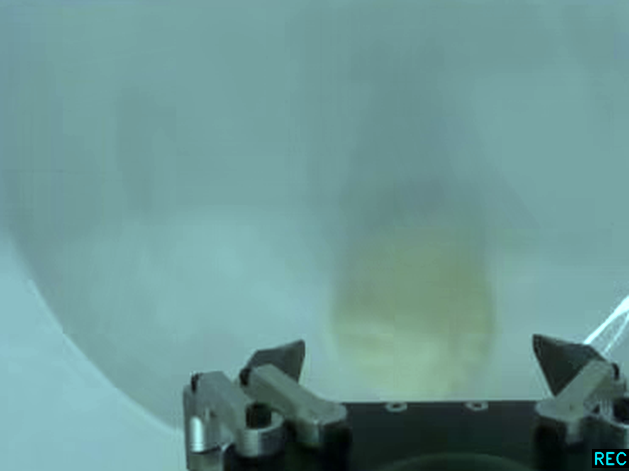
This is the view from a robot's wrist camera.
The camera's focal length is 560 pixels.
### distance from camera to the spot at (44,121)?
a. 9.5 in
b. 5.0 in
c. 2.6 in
a

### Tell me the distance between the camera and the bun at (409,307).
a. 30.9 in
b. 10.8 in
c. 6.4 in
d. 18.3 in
b

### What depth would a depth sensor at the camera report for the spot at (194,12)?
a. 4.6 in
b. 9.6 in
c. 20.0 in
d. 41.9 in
b

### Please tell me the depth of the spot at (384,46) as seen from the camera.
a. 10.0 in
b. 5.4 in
a

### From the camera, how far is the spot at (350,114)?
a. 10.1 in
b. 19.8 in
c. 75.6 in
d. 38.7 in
a

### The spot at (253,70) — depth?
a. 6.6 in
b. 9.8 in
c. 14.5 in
b

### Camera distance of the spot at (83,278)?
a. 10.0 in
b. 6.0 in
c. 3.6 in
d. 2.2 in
a

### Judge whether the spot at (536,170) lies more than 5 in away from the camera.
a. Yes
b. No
a

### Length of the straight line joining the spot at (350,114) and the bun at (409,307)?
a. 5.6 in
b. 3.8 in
b

